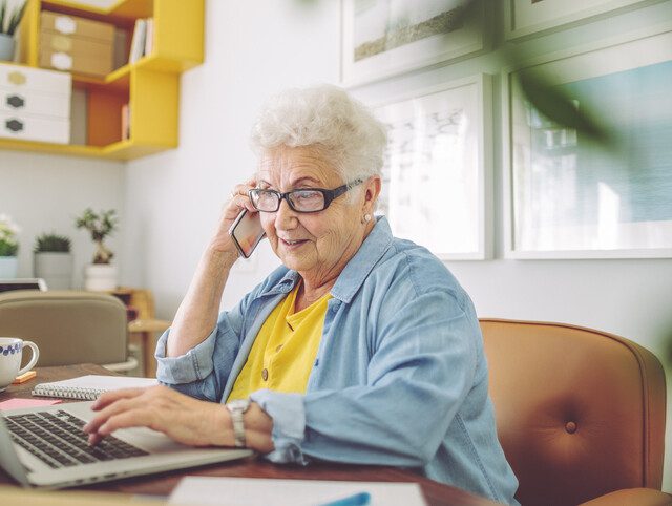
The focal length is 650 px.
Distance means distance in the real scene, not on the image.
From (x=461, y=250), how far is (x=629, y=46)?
2.30 ft

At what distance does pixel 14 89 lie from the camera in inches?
126

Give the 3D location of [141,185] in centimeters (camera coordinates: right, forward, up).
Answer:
(-114, 376, 39)

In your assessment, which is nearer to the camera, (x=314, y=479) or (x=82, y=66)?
(x=314, y=479)

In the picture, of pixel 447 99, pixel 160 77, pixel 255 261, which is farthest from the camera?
pixel 160 77

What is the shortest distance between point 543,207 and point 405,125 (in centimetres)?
59

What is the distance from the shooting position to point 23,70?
3.21m

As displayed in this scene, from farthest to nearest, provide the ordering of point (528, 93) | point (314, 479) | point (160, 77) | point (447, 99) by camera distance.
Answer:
point (160, 77) > point (447, 99) > point (314, 479) > point (528, 93)

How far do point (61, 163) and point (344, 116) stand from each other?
117 inches

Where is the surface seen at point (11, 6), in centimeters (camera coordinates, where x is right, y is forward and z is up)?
(-179, 356, 136)

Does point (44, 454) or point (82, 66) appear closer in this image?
point (44, 454)

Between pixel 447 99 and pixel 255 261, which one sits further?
pixel 255 261

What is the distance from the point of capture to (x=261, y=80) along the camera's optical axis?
2.79 m

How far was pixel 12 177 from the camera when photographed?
3521mm

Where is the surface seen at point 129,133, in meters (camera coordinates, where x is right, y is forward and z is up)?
(-1.06, 3.32, 0.61)

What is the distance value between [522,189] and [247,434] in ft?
3.61

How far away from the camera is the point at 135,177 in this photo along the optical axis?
3.82 meters

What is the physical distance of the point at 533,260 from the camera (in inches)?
64.4

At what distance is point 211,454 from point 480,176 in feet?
3.93

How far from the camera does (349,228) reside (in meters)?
1.24

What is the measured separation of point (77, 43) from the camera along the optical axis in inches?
134

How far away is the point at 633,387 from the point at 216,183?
92.3 inches

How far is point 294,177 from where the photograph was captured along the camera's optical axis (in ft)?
3.98
